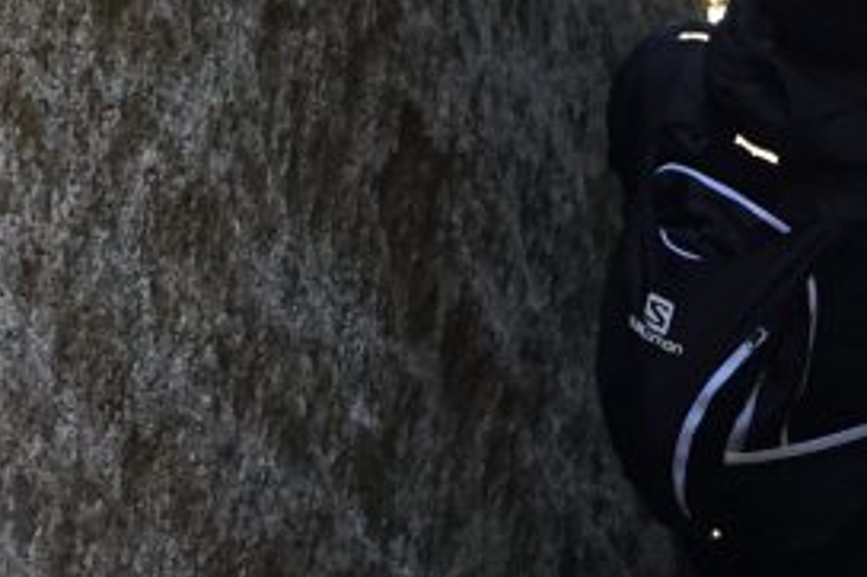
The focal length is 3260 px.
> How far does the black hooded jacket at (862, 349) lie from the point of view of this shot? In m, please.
3.36 m
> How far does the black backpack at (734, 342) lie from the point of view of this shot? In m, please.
3.31 m
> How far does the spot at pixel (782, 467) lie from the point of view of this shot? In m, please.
3.44 m
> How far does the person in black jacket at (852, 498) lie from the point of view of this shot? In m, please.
3.46 m
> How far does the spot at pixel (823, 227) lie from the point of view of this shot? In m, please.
3.28 m
